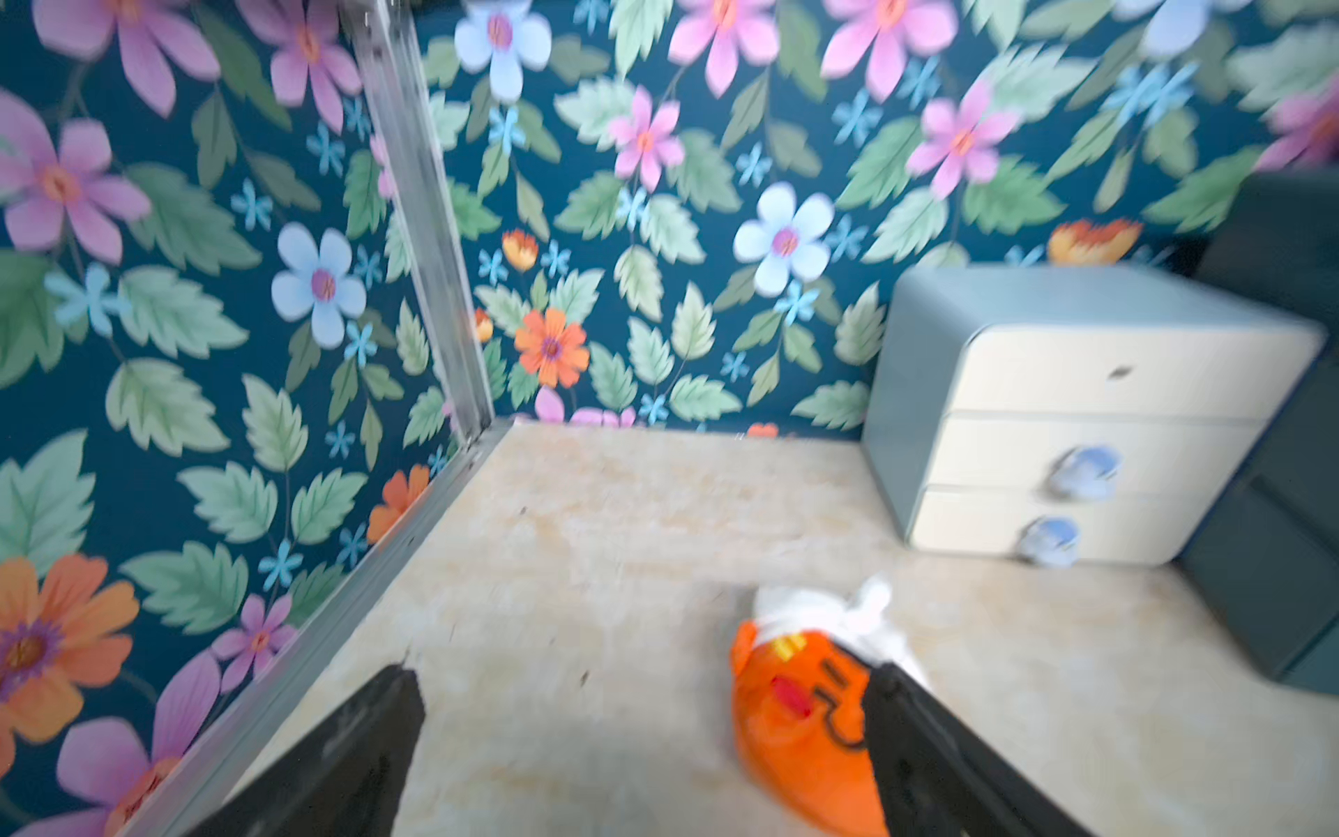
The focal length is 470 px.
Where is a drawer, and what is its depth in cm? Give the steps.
Location: (1201, 373)
Opposite edges: (1132, 415), (1133, 329)
Size in pixels = √((1133 − 1132)² + (415 − 329)²) = 86 px
Actual size ≈ 4.9 cm
Depth = focal length × actual size / size in pixels = 470 × 4.9 / 86 = 26.8 cm
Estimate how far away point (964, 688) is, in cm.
26.6
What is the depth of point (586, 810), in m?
0.227
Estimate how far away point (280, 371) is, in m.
0.350
